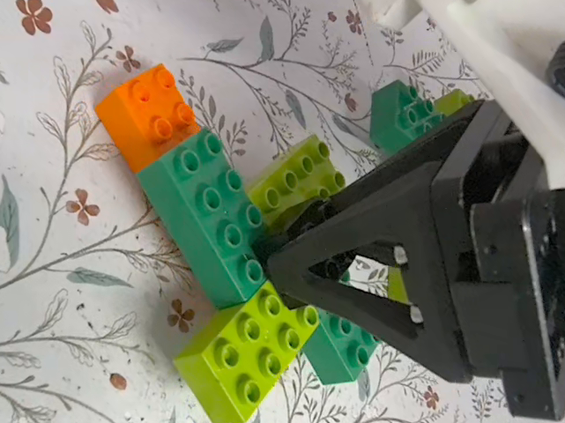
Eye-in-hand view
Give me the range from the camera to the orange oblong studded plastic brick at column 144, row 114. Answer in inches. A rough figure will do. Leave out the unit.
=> 9
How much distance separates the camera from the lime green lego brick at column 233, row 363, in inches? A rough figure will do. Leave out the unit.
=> 8
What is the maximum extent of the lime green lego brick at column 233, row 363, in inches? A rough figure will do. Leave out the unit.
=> 2
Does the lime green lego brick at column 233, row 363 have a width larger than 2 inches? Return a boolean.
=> false
